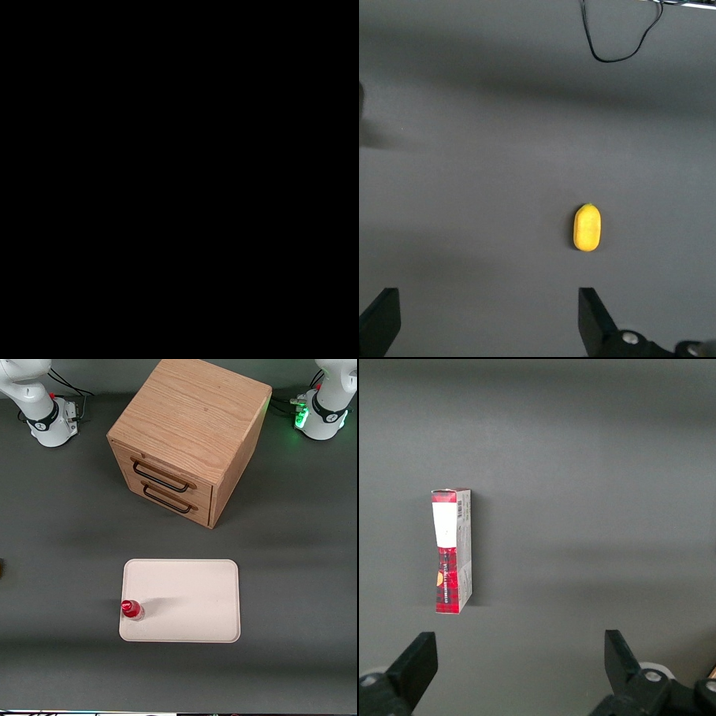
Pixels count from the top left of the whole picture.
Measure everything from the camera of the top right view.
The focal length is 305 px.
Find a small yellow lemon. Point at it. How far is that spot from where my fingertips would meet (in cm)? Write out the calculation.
Where the fingertips would meet: pixel (485, 293), depth ≈ 15.5 cm
Small yellow lemon: pixel (587, 227), depth ≈ 53.7 cm
Forward = object depth - fingertip depth = 53.7 - 15.5 = 38.2 cm
Right of the fingertips ≈ 15.5 cm
Down from the fingertips ≈ 1.4 cm
Distance = √(forward² + right² + down²) = √(38.2² + 15.5² + 1.4²) = 41.2 cm
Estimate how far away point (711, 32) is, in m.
0.551
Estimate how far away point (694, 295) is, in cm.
59.2
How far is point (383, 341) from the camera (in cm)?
12.4
